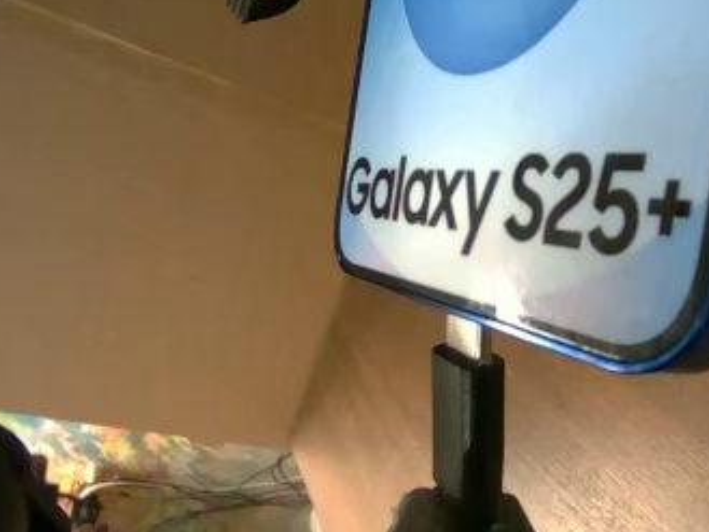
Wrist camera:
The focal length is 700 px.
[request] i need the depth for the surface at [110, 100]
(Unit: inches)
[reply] Depth: 27.9 in.
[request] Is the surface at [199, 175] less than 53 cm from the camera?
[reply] No
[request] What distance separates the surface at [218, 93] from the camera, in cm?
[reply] About 72.7 cm from the camera.
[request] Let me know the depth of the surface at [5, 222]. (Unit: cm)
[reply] I'd estimate 72.7 cm.
